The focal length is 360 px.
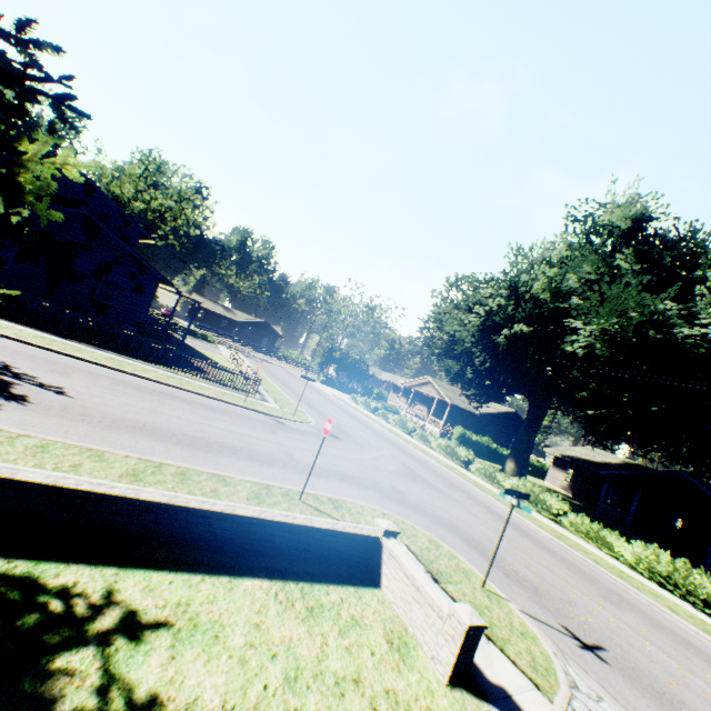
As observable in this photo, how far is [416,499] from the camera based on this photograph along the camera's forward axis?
551 inches

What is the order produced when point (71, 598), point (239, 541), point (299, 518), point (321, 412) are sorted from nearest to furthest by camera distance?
point (71, 598), point (239, 541), point (299, 518), point (321, 412)

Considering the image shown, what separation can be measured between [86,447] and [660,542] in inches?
1549

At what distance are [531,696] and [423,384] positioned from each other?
1645 inches

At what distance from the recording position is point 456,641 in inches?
211

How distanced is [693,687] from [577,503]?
1145 inches

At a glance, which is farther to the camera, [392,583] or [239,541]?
[392,583]

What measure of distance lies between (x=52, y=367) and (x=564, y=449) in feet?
152

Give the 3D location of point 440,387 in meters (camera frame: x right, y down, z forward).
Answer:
(10.60, 3.95, 44.34)

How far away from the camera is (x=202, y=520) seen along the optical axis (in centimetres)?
595

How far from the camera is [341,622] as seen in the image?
18.7ft

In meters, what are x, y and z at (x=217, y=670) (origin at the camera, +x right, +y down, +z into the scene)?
(-1.61, 3.66, 4.13)

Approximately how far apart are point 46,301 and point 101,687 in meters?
24.0

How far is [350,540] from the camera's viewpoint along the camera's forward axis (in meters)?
7.26

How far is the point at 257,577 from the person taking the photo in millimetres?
5973

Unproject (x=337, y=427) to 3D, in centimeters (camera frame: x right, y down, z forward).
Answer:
(-119, 465, 2305)

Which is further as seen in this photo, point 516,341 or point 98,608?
point 516,341

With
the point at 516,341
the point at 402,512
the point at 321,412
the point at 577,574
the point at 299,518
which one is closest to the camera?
the point at 299,518

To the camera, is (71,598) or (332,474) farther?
(332,474)

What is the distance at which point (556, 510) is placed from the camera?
20.0 m

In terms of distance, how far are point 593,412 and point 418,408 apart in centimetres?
3205

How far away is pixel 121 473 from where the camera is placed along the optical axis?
726 centimetres

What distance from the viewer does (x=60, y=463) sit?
6762 mm
